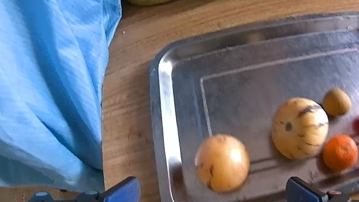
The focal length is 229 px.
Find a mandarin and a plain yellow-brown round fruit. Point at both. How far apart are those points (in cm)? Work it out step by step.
Mandarin: pixel (340, 152), depth ≈ 17.0 cm
Plain yellow-brown round fruit: pixel (222, 163), depth ≈ 17.4 cm
Difference in the image plane ≈ 10.0 cm
Depth difference = 17.4 - 17.0 = 0.4 cm
Straight-line distance = √(difference in the image plane² + depth difference²) = √(10.0² + 0.4²) = 10.0 cm
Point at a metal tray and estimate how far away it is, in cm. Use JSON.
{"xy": [177, 101], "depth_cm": 24.2}
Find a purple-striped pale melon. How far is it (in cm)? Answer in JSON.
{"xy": [300, 127], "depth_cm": 17.0}
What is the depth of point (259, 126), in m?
0.217
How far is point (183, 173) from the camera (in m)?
0.213
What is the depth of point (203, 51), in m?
0.255
